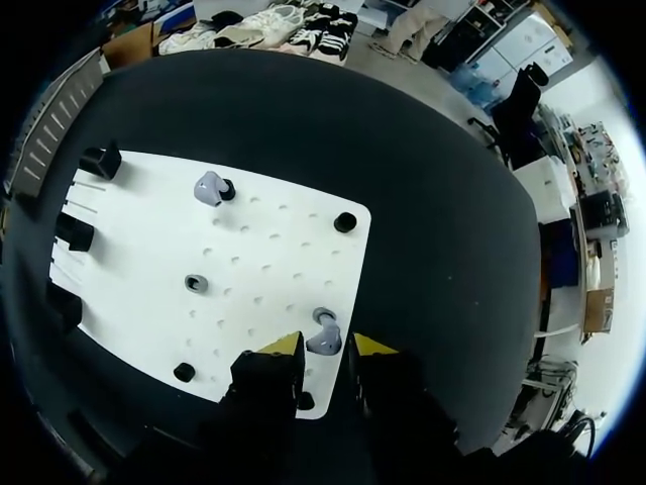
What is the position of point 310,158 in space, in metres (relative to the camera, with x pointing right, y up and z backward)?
(-0.013, 0.073, -0.151)

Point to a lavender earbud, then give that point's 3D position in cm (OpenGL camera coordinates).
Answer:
(324, 342), at (-0.1, -4.3, -9.7)

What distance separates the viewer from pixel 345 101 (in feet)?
0.56

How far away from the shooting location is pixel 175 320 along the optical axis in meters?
0.11

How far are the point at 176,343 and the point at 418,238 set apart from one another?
0.649 feet

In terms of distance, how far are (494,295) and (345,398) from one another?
19.7 cm

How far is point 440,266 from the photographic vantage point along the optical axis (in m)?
0.17

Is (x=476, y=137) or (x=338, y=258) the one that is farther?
(x=476, y=137)

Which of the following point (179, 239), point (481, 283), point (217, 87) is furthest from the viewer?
point (481, 283)

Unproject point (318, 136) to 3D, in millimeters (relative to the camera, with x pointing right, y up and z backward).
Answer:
(-7, 96, -156)

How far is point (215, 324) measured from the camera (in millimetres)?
113

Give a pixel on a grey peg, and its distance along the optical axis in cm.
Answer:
(196, 284), 10.8 cm

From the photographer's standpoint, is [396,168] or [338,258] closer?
[338,258]

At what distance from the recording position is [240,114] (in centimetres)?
14.2

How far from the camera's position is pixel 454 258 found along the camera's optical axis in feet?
0.57

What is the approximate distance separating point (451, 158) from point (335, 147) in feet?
0.47

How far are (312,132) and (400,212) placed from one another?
0.321ft

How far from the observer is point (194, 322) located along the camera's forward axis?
0.11 meters

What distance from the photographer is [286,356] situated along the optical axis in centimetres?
8.3
